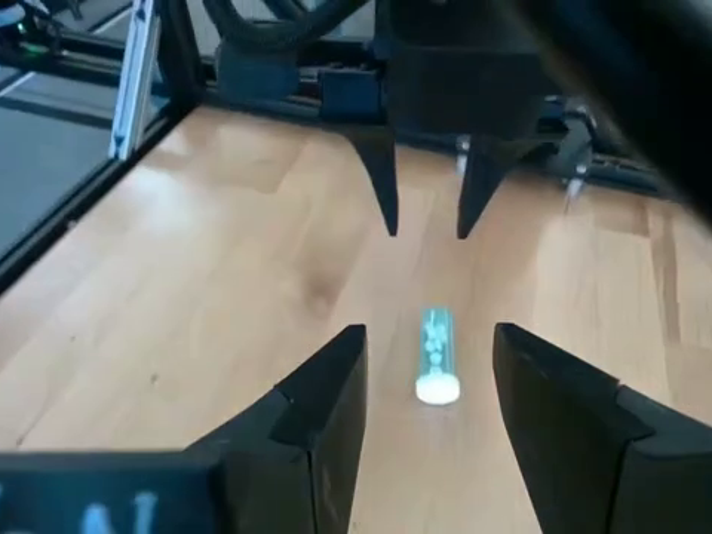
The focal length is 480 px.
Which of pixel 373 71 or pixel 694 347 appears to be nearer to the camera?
pixel 373 71

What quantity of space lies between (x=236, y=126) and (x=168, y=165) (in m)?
0.084

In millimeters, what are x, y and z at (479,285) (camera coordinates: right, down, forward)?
(96, 14, 362)

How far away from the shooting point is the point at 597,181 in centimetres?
43.5

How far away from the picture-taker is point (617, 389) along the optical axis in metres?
0.069

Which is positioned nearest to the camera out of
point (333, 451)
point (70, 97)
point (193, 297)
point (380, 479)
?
point (333, 451)

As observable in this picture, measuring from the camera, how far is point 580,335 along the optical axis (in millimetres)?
330

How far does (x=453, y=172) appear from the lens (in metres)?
0.452

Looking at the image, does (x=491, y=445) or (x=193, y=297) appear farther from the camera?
(x=193, y=297)

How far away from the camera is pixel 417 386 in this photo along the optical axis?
296mm

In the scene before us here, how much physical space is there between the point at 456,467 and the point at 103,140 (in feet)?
1.449

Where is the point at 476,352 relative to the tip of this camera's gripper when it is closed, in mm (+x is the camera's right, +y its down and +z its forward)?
(64, 40, 215)

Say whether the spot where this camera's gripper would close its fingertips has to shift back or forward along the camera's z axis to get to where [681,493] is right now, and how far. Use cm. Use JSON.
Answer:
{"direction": "back", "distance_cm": 5.9}

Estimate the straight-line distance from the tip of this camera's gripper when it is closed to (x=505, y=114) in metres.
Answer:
0.078

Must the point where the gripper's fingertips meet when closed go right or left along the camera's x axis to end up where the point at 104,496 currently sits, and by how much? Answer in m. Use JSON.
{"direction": "left", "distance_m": 0.037}

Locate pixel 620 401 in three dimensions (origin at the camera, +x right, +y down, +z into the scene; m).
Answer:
(0.038, 0.019, 0.065)

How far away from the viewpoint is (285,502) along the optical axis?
0.159 feet

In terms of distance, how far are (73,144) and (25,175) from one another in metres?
0.053

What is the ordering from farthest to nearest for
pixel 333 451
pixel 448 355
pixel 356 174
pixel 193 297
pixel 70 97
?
1. pixel 70 97
2. pixel 356 174
3. pixel 193 297
4. pixel 448 355
5. pixel 333 451

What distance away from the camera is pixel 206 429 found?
293 mm

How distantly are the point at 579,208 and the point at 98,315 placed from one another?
40.0 centimetres

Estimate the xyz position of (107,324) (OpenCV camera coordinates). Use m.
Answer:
(-0.172, 0.040, 0.344)

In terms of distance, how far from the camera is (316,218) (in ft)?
1.351

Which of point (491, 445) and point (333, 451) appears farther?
point (491, 445)

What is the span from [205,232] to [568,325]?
0.295 m

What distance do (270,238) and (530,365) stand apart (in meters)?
0.330

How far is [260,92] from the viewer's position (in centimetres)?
18.9
